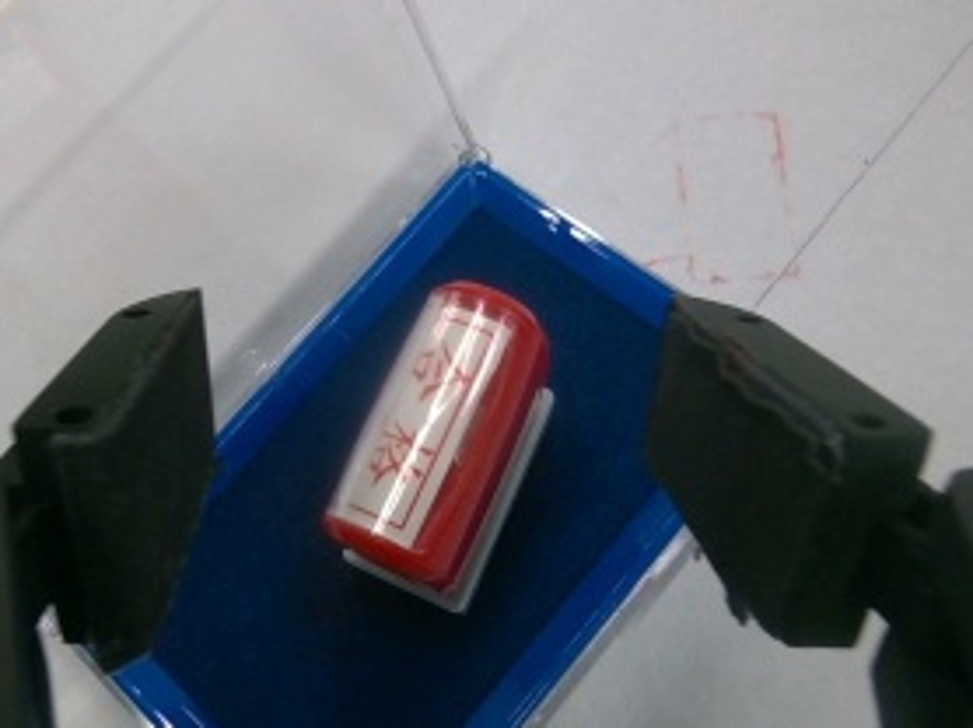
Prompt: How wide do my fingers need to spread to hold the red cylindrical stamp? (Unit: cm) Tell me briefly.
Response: 2.8 centimeters, roughly.

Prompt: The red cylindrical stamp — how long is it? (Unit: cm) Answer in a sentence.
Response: It measures roughly 5.1 centimeters.

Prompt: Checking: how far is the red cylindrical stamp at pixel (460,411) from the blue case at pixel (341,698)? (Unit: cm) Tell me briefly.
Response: Roughly 6.1 centimeters.

